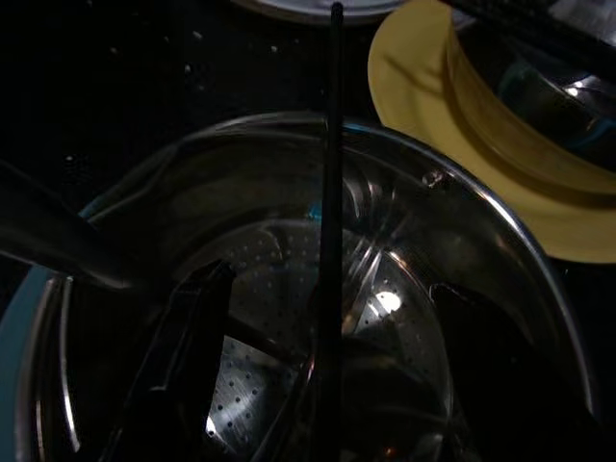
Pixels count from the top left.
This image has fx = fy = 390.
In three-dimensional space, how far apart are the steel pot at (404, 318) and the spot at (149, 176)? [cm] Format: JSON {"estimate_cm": 12.6}
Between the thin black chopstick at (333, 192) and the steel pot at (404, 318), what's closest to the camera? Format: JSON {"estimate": "thin black chopstick"}
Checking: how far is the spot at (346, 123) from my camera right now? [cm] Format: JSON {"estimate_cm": 15.0}
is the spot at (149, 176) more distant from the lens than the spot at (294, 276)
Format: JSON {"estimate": false}
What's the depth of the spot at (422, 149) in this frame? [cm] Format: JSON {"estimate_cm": 14.6}
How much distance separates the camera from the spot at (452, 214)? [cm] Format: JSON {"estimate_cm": 15.3}
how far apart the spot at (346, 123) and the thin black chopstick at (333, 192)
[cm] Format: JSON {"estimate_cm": 4.8}
